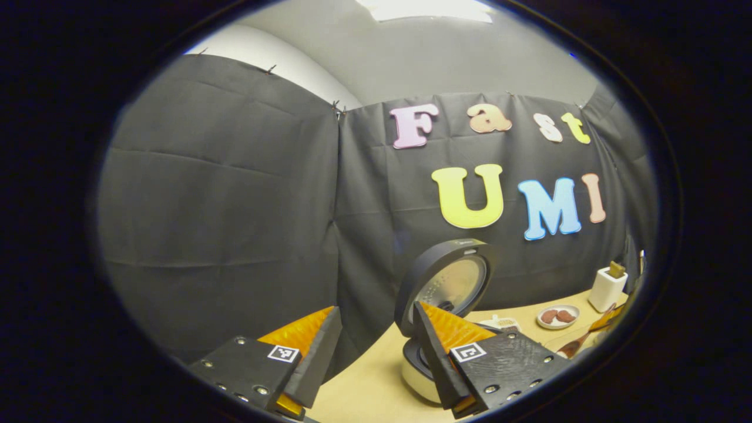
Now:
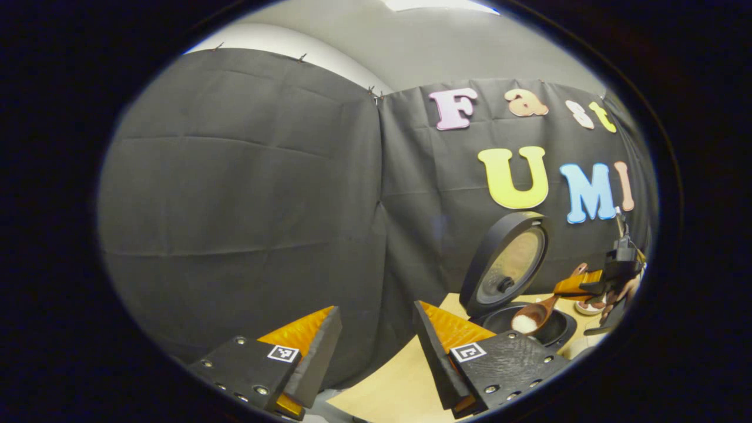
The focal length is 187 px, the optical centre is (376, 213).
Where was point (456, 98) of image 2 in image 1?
[416, 115]
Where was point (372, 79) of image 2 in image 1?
[341, 91]
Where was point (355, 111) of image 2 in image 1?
[315, 128]
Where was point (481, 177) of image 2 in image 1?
[434, 197]
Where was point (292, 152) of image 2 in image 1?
[247, 170]
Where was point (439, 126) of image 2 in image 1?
[396, 144]
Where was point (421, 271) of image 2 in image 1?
[374, 289]
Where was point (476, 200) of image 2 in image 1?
[427, 220]
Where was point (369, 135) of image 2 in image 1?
[326, 153]
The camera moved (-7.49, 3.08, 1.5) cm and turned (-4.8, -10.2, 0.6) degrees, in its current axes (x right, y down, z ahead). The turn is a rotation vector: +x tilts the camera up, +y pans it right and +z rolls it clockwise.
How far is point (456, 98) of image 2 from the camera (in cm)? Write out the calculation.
Same point in image 1: (416, 115)
Lens distortion: too large to triangulate
Depth by eye ~ 84.8 cm
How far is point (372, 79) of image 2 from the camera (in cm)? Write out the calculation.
Same point in image 1: (341, 91)
Lens distortion: too large to triangulate
Depth by eye ~ 208.8 cm
